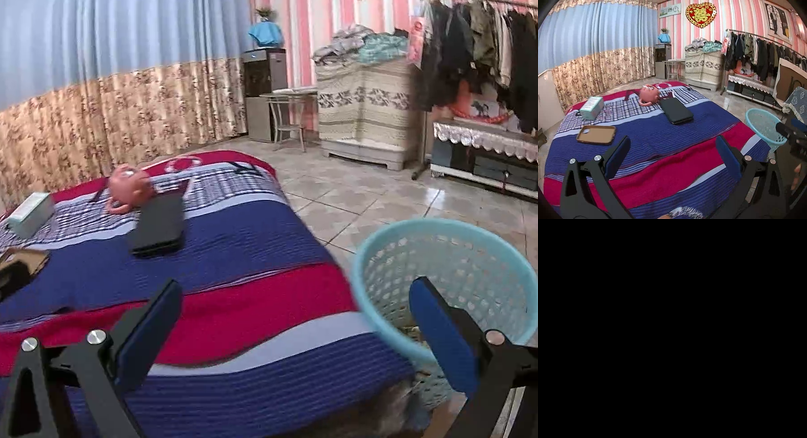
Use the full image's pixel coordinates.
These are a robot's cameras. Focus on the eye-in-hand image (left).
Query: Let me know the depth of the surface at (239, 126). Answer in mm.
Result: 3080
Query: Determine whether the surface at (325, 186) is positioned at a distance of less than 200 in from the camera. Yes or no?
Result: yes
